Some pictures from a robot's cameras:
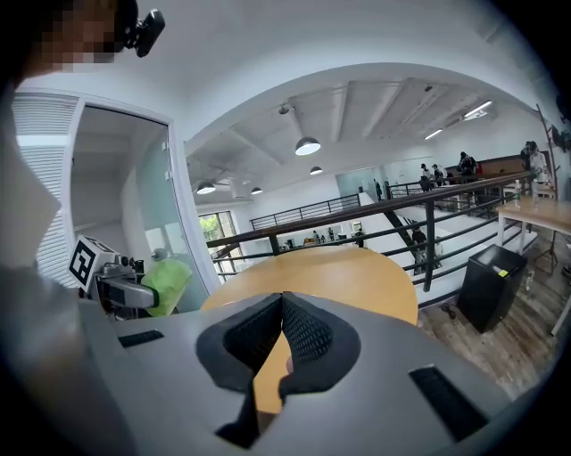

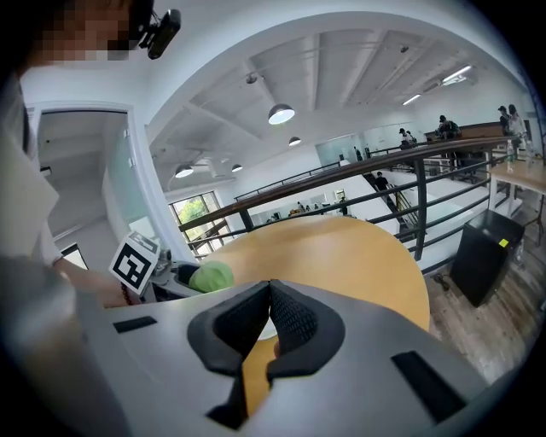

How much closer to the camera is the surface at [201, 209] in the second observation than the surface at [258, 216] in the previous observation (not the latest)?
4.7 ft
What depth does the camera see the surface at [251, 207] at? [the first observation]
about 24.7 ft
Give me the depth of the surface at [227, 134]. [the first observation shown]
about 10.8 ft
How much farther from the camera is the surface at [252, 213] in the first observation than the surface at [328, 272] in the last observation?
23.6 ft
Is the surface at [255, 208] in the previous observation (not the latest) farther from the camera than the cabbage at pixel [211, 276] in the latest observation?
yes
